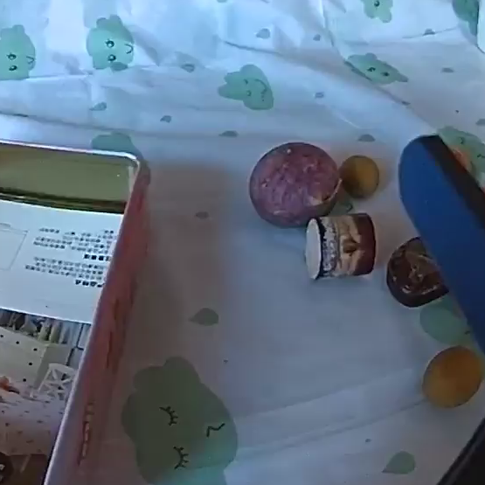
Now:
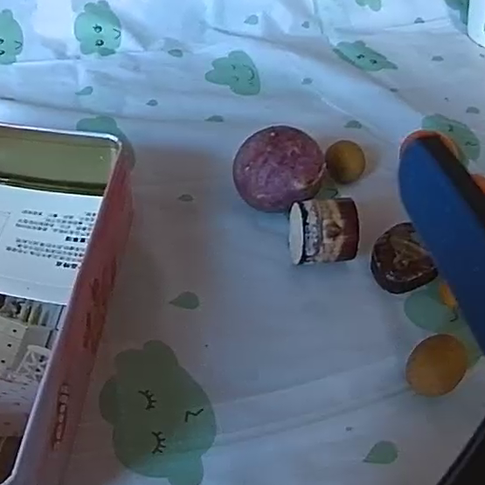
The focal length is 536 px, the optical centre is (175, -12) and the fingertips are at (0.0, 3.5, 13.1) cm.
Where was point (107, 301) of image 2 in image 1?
[127, 319]
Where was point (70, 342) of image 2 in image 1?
[94, 362]
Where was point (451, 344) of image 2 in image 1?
[466, 356]
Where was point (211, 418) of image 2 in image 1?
[232, 432]
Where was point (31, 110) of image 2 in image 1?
[45, 127]
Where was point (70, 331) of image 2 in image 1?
[94, 351]
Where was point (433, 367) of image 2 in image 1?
[449, 378]
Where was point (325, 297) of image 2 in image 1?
[341, 311]
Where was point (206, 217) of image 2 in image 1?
[222, 233]
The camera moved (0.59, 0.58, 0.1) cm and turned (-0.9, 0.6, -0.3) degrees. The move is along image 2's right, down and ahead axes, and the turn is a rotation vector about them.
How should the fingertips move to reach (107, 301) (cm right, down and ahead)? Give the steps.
Same point in image 1: (127, 319)
Lens distortion: too large to triangulate
Depth: about 21.4 cm
Right of the camera: about -3.1 cm
Down from the camera: about 14.3 cm
Offset = (right, down, depth) - fingertips = (-3.1, 14.3, 21.4) - (0.0, 3.5, 13.1) = (-3.1, 10.8, 8.3) cm
Is that point where the fingertips would close? no
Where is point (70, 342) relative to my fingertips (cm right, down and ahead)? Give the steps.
Same point in image 1: (94, 362)
Lens distortion: too large to triangulate
Depth: about 15.7 cm
Right of the camera: about -3.7 cm
Down from the camera: about 12.5 cm
Offset = (right, down, depth) - fingertips = (-3.7, 12.5, 15.7) - (0.0, 3.5, 13.1) = (-3.7, 9.0, 2.6) cm
Is that point where the fingertips would close? no
